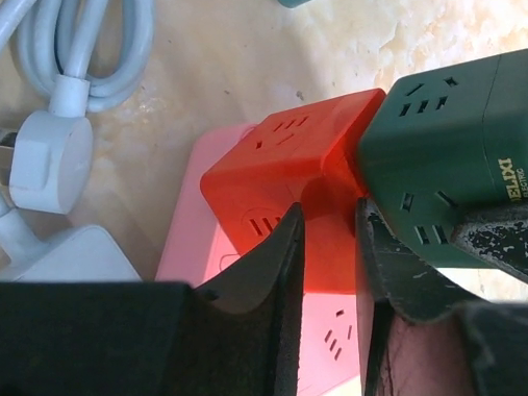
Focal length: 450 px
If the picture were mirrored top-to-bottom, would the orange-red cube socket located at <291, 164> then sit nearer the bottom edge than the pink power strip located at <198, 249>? yes
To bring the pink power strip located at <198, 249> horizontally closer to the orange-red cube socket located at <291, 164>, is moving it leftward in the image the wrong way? yes
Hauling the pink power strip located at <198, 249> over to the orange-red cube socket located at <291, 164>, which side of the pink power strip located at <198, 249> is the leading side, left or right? right
